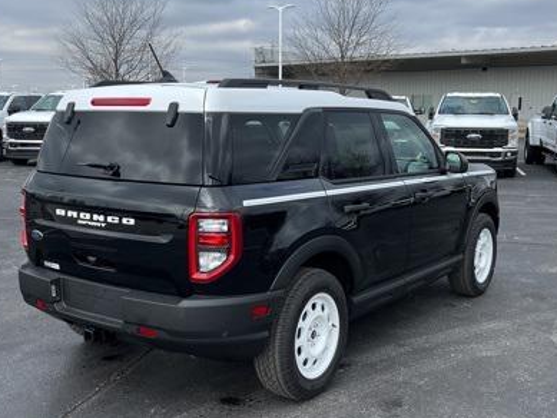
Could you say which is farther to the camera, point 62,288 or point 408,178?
point 408,178

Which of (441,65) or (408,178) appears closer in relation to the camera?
(408,178)

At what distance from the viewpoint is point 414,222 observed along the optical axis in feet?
16.5

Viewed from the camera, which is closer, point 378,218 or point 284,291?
point 284,291

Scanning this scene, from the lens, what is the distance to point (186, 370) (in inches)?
178

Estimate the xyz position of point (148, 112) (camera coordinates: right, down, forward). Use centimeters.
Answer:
(-72, -54, 382)

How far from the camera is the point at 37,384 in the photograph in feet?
14.0

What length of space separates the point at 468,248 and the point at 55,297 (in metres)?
3.50

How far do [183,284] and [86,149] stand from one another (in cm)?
109

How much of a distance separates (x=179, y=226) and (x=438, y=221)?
8.47 feet

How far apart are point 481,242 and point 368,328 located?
1.57m

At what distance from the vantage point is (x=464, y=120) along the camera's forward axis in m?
15.9

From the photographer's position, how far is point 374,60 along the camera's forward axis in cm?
4058

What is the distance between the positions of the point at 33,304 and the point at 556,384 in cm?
326

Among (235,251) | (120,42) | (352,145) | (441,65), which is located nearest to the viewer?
(235,251)

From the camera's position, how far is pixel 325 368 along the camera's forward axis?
4.19 m

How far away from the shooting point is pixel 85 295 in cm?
391

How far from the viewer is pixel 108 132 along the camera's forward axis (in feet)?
13.1

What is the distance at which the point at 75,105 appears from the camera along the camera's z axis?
4185 mm

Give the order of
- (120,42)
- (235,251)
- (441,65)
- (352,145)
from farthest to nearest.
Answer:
(441,65) → (120,42) → (352,145) → (235,251)

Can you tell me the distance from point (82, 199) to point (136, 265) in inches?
20.7

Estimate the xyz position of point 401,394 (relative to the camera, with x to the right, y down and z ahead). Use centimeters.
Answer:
(74, 111, 412)

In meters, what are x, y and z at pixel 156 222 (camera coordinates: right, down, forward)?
(-0.63, 0.07, 3.58)
